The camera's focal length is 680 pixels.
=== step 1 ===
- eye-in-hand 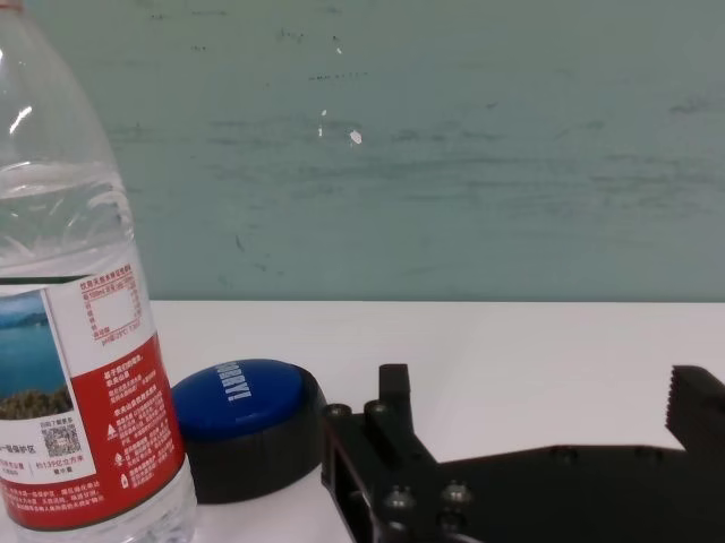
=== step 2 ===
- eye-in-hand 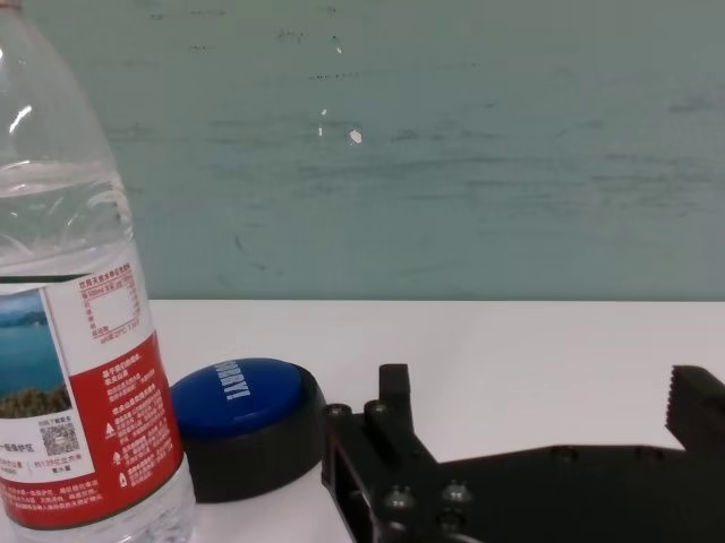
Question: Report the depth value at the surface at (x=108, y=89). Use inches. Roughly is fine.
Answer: 21 inches

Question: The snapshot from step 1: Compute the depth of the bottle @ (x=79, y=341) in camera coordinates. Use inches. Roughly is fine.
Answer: 9 inches

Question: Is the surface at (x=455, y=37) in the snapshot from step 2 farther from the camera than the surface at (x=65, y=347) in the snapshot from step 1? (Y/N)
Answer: Y

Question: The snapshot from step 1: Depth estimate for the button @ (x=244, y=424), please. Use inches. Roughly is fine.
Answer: 12 inches

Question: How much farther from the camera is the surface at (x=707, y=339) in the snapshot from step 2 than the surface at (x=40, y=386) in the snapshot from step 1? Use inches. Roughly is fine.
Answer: 8 inches

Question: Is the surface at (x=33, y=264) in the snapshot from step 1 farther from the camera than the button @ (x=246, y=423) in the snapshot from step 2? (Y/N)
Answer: N

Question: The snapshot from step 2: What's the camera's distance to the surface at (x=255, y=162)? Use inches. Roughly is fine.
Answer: 20 inches

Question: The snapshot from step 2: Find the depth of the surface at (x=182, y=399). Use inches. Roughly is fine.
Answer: 12 inches

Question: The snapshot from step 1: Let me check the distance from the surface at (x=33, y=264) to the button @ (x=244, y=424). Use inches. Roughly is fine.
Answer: 5 inches

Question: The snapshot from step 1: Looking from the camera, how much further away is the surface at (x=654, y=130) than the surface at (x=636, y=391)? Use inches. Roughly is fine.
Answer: 3 inches

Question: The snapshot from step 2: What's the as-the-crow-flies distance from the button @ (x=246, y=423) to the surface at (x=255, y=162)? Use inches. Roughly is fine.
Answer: 10 inches

